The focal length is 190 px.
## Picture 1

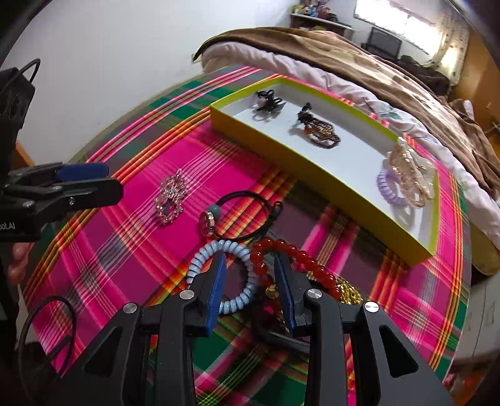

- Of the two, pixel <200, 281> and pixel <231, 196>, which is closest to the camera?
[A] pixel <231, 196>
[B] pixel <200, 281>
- B
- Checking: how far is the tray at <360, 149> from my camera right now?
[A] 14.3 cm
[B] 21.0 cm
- B
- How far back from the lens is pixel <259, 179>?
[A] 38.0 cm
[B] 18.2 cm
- B
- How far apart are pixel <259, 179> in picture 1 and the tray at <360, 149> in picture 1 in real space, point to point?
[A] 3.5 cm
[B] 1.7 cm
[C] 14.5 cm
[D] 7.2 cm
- C
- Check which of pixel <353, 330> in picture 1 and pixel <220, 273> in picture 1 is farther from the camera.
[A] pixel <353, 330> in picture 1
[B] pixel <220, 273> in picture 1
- B
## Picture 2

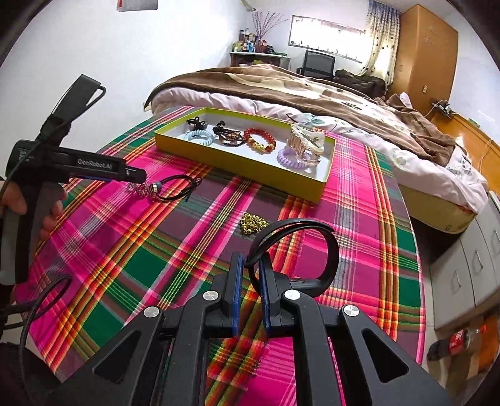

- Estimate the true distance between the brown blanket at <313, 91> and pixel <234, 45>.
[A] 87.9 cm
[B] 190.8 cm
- B
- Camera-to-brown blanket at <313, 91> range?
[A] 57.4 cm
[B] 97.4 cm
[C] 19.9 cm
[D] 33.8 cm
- B
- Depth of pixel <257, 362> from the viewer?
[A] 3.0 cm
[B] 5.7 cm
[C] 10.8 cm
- C
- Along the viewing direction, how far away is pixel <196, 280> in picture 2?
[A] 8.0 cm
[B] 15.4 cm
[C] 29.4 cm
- B
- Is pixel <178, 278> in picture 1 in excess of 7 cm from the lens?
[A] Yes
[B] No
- A
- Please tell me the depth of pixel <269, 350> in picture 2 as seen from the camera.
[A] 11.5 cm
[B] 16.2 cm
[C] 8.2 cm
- A
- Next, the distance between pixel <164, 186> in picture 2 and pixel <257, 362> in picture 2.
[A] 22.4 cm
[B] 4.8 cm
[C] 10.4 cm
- A
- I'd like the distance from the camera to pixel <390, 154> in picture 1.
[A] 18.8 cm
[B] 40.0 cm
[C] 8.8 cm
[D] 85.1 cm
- A
